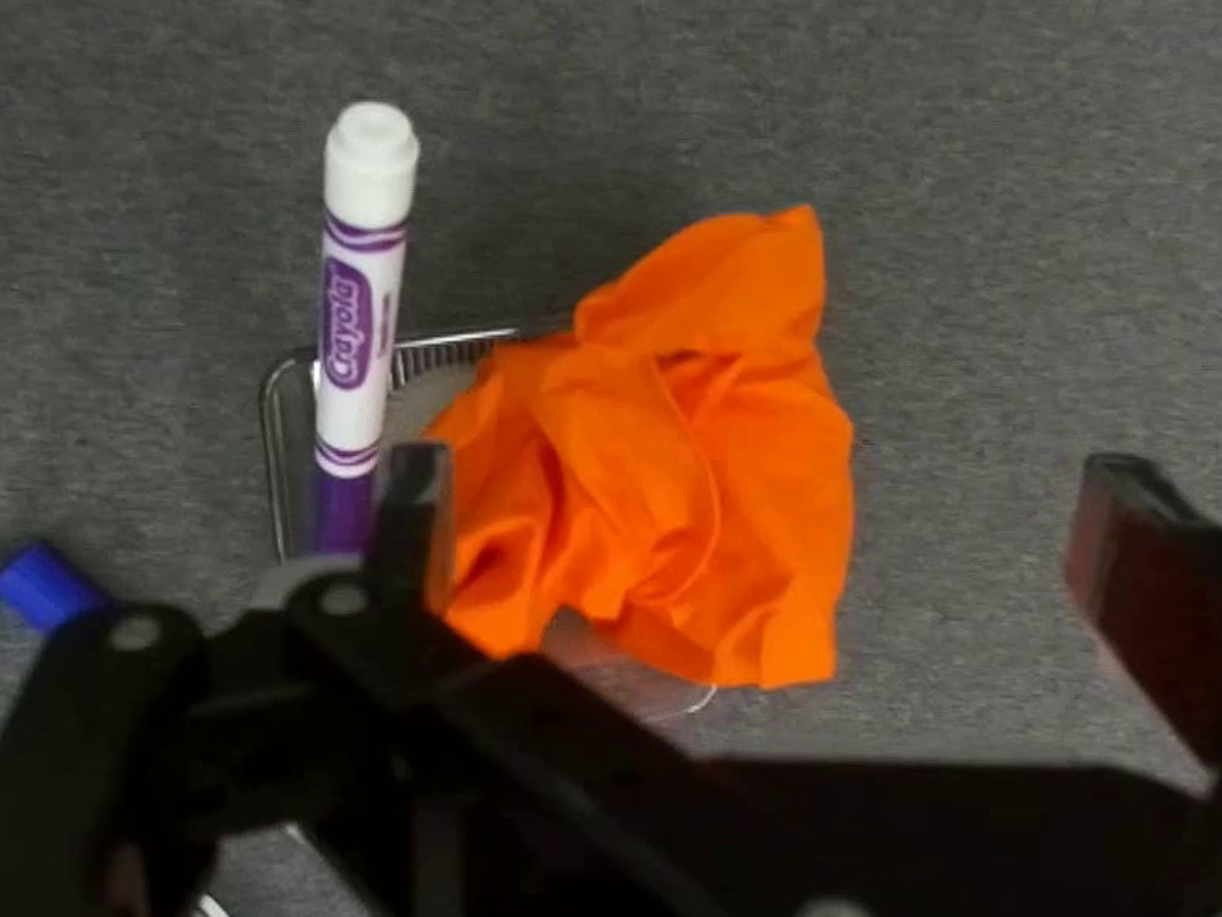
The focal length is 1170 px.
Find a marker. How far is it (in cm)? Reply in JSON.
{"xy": [371, 143], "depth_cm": 19.0}
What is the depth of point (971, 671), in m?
0.40
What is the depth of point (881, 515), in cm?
38.5
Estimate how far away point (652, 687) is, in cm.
36.9
